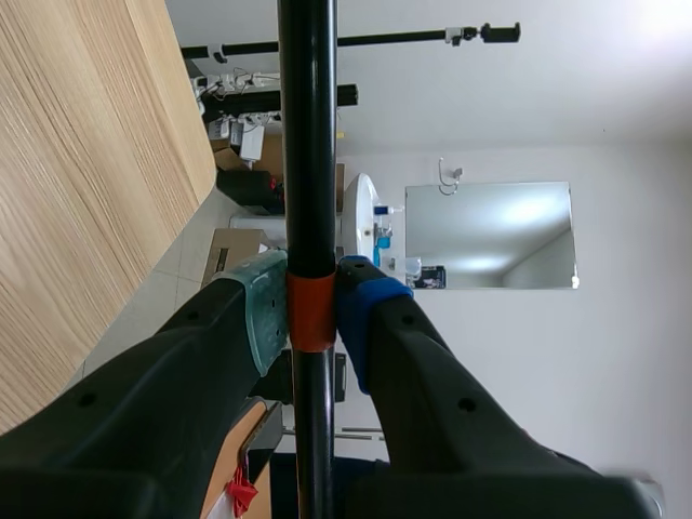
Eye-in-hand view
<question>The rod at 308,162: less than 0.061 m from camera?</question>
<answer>no</answer>
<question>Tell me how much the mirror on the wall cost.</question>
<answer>Can't tell from the photo.</answer>
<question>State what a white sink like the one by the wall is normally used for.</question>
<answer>It is normally used for washing hands and other things with water.</answer>
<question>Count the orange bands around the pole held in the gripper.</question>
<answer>One.</answer>
